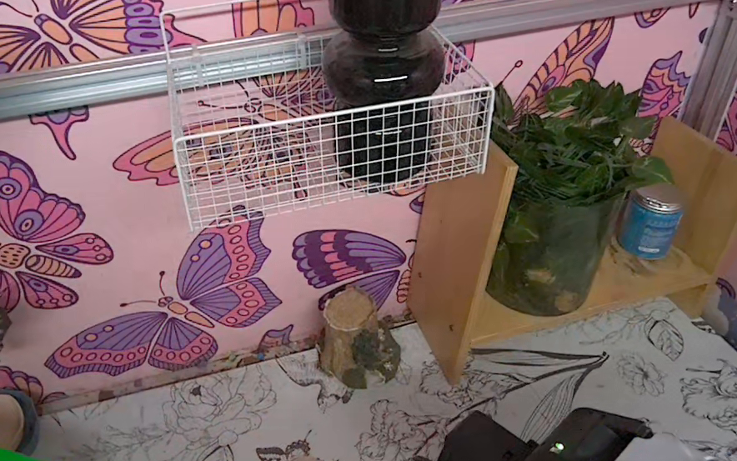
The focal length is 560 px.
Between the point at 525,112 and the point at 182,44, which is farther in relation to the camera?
the point at 525,112

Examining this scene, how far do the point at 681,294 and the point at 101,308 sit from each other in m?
0.779

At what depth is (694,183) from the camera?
0.775 metres

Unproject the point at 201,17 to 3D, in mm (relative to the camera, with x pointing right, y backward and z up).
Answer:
(-170, -540, 201)

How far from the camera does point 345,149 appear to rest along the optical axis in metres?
0.491

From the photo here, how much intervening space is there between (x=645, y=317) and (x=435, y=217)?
34.7cm

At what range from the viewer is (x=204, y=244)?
2.223ft

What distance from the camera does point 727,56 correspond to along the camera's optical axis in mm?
754

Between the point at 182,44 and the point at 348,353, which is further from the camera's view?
the point at 348,353

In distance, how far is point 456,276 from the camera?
2.241 ft

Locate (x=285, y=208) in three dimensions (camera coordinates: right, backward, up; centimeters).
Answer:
(-10.7, -68.8, 2.7)

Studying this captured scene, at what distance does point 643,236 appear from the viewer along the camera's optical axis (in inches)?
31.08

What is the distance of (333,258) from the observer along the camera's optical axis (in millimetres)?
752

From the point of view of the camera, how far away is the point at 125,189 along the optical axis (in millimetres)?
606

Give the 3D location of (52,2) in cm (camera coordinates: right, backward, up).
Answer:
(-29.6, -48.8, 19.9)

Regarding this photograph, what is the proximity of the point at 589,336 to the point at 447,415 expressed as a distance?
0.238 metres

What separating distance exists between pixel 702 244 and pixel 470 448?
0.514 m

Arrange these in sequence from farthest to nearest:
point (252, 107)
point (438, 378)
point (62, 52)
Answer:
point (438, 378) > point (252, 107) > point (62, 52)

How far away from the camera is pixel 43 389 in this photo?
716 millimetres

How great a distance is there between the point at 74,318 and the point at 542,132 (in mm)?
600

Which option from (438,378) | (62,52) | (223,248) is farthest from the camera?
(438,378)

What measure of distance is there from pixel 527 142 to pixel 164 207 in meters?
0.424
